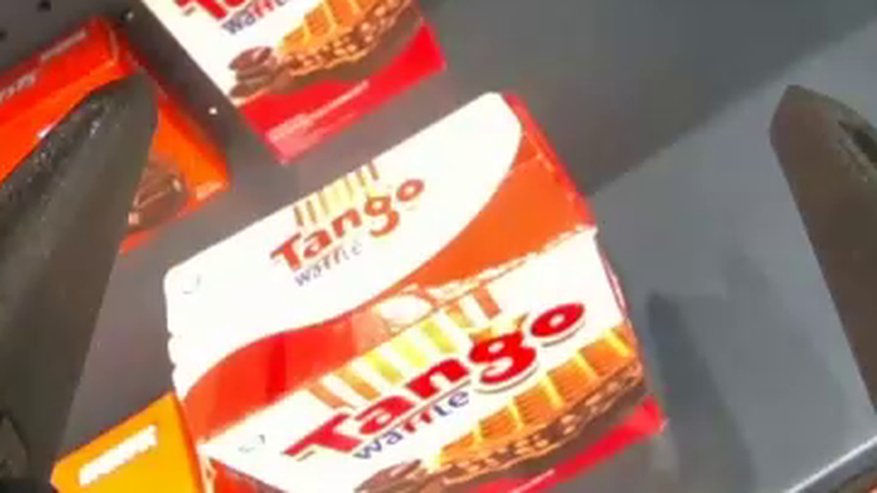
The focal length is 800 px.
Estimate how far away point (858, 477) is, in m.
0.245
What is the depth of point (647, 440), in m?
0.269
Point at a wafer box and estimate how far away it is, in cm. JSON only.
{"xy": [404, 348], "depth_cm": 17.4}
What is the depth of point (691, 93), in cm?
34.5
